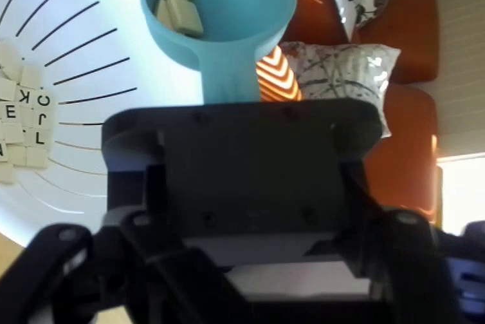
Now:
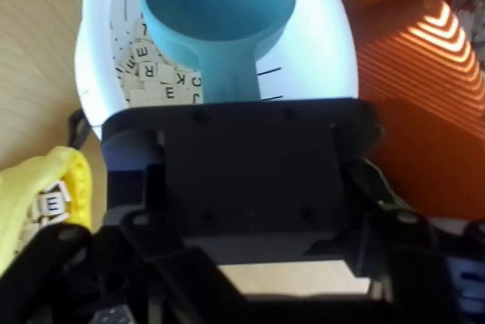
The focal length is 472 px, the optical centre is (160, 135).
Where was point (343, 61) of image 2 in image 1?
[198, 83]
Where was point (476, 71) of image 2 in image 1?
hidden
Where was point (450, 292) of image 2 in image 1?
on the gripper
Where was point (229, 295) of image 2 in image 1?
on the gripper
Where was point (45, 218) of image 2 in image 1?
out of view
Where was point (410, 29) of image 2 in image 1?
hidden
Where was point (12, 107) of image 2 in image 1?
out of view
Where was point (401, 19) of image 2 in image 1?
hidden
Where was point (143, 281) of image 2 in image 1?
on the gripper
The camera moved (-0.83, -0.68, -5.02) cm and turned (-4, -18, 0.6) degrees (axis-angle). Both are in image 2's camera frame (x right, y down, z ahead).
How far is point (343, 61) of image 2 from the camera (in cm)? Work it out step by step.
Same point in image 1: (198, 83)
Lens distortion: small
Corrected for the turn = (198, 83) rotated by (4, 18, -0.6) degrees = (357, 42)
Shift in y = 42 − 61 = -19 px
Pixels from centre = 42 − 135 = -93 px
Depth = (focal length × move down − pixels from centre × move ahead) ÷ shift = (472 × (-0.68) − (-93) × (-5.02)) ÷ (-19) = (-320.96 − 466.86) ÷ (-19) = -787.82 ÷ (-19) = 41.5 cm
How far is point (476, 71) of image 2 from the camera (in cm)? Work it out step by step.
Same point in image 1: hidden, so can't triangulate
Estimated depth ≈ 96.8 cm
